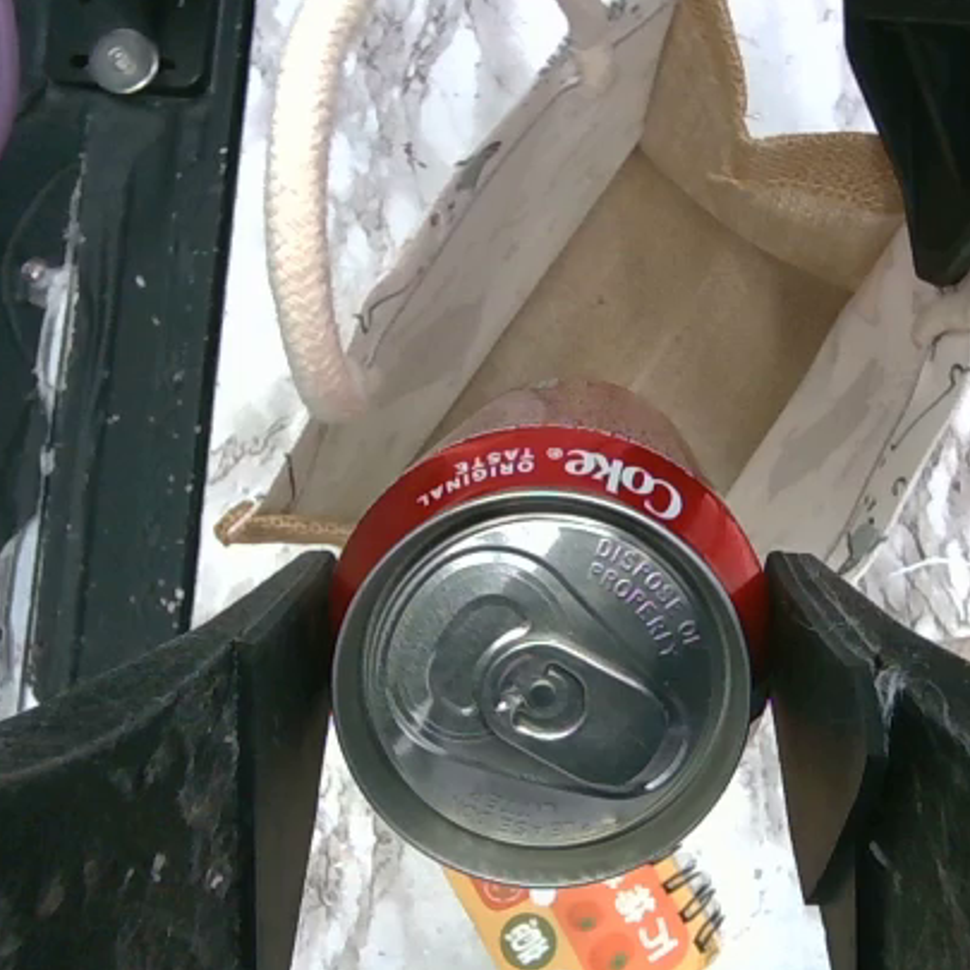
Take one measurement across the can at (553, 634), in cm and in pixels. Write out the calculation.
True size: about 5.4 cm
Opposite edges: (338, 634), (762, 634)
Size in pixels = 762 - 338 = 424 px
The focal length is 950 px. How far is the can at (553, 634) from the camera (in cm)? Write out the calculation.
Depth = focal length * true size / size in pixels = 950 * 5.4 / 424 = 12.1 cm
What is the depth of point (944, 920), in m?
0.074
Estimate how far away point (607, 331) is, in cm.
40.4
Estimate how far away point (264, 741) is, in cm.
10.2
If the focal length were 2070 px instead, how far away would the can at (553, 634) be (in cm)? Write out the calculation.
Depth = focal length * true size / size in pixels = 2070 * 5.4 / 424 = 26.4 cm
